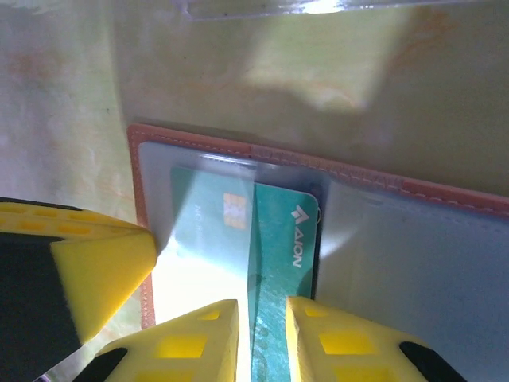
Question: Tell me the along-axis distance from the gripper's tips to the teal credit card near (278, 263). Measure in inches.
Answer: 0.4 in

